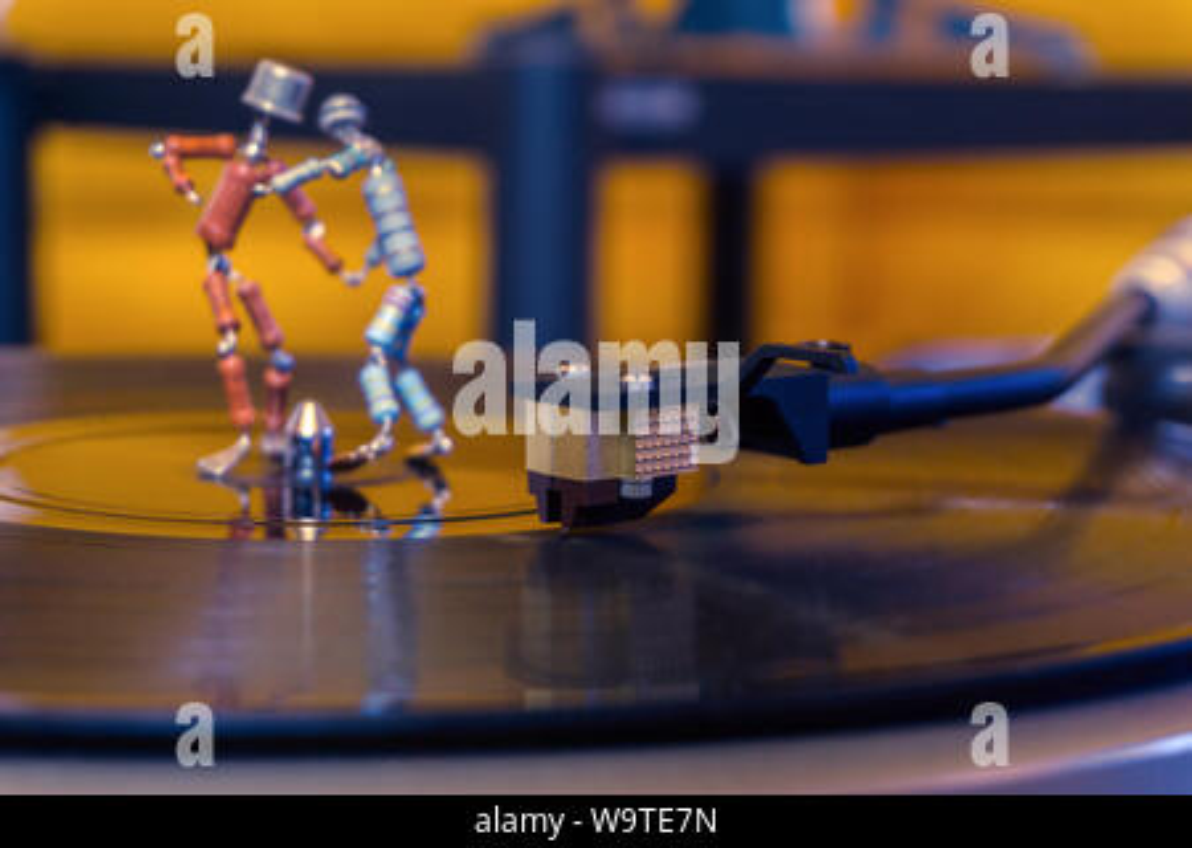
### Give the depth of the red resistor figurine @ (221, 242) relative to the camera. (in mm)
About 432 mm.

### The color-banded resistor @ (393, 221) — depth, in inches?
16.8 in or so.

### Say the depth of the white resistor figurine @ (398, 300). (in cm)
Maybe 43.6 cm.

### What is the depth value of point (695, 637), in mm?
Close to 336 mm.

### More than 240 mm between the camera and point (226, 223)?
yes

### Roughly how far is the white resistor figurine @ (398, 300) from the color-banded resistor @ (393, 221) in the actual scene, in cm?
Roughly 1.5 cm.

